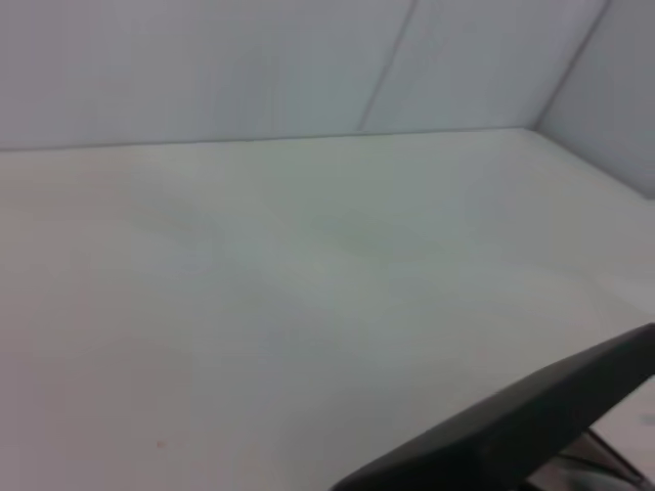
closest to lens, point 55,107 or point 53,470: Point 53,470
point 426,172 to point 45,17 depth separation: 10.2 inches
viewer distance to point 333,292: 13.8 inches
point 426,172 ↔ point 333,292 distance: 9.8 inches
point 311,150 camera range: 19.7 inches
